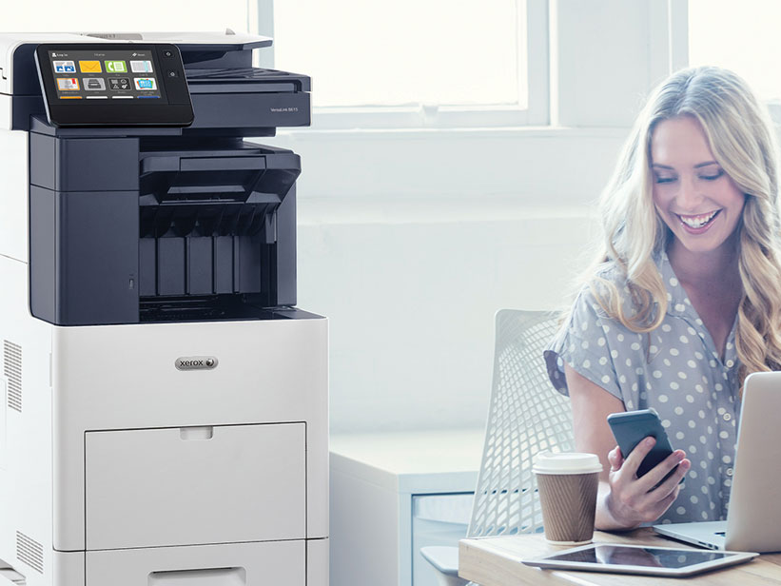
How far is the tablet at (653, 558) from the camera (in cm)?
370.9
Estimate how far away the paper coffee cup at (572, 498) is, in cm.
381.1
